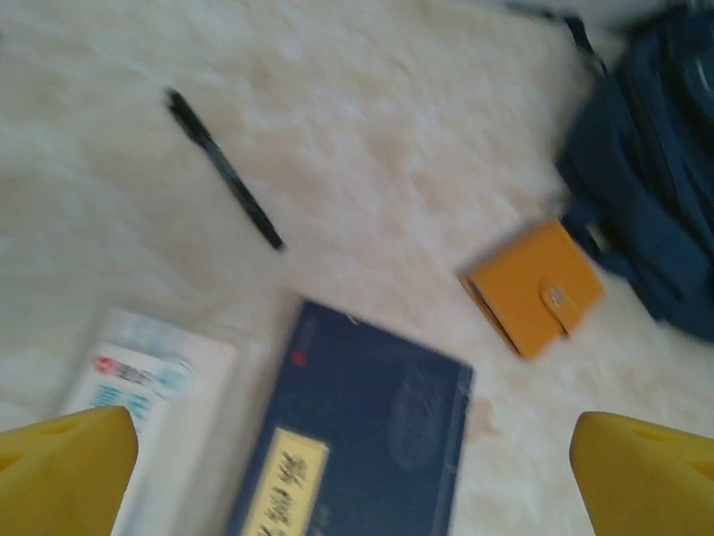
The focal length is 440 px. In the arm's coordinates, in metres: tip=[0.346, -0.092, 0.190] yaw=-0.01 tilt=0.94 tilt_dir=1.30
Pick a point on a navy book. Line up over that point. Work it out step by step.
Navy book: pixel (355, 457)
Spot straight below the gripper: (251, 459)
Offset right in the picture ≈ 0.060 m
Offset up in the picture ≈ 0.003 m
Picture right, in the arm's axes = (cos(yaw), sin(yaw)) = (cos(-0.01), sin(-0.01)) = (1.000, -0.010)
Picture up, in the arm's axes = (-sin(yaw), cos(yaw)) = (0.010, 1.000)
Move = offset right × picture right + offset up × picture up = 0.060 × (1.000, -0.010) + 0.003 × (0.010, 1.000) = (0.060, 0.002) m
New position = tip + move = (0.346, -0.092) + (0.060, 0.002) = (0.406, -0.090) m
Length of the move = √(0.060² + 0.002²) = 0.060 m
Already lined up (within 0.02 m)? 0.060 ≥ 0.02, so no
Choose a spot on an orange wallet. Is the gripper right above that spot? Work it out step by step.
Orange wallet: pixel (533, 289)
Spot straight below the gripper: (251, 459)
Offset right in the picture ≈ 0.198 m
Offset up in the picture ≈ 0.121 m
Picture right, in the arm's axes = (cos(yaw), sin(yaw)) = (cos(-0.01), sin(-0.01)) = (1.000, -0.010)
Picture up, in the arm's axes = (-sin(yaw), cos(yaw)) = (0.010, 1.000)
Move = offset right × picture right + offset up × picture up = 0.198 × (1.000, -0.010) + 0.121 × (0.010, 1.000) = (0.199, 0.119) m
New position = tip + move = (0.346, -0.092) + (0.199, 0.119) = (0.545, 0.027) m
Length of the move = √(0.199² + 0.119²) = 0.232 m
Lined up (within 0.02 m)? 0.232 ≥ 0.02, so no
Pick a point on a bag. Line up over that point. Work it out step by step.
Bag: pixel (636, 162)
Spot straight below the gripper: (251, 459)
Offset right in the picture ≈ 0.283 m
Offset up in the picture ≈ 0.228 m
Picture right, in the arm's axes = (cos(yaw), sin(yaw)) = (cos(-0.01), sin(-0.01)) = (1.000, -0.010)
Picture up, in the arm's axes = (-sin(yaw), cos(yaw)) = (0.010, 1.000)
Move = offset right × picture right + offset up × picture up = 0.283 × (1.000, -0.010) + 0.228 × (0.010, 1.000) = (0.285, 0.225) m
New position = tip + move = (0.346, -0.092) + (0.285, 0.225) = (0.631, 0.133) m
Length of the move = √(0.285² + 0.225²) = 0.363 m
Already lined up (within 0.02 m)? 0.363 ≥ 0.02, so no
